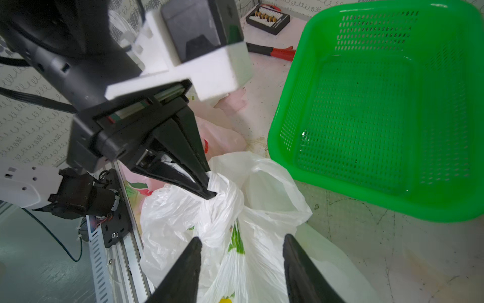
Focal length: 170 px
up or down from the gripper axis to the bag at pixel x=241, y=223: down
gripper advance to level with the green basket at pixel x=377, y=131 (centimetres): 24.5
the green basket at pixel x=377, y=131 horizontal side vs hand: right
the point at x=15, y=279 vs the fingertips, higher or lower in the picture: lower
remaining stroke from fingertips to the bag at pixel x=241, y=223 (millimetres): 47
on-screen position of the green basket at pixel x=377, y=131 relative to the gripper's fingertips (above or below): above
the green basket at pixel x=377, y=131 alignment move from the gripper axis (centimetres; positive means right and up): 26.3, -3.2
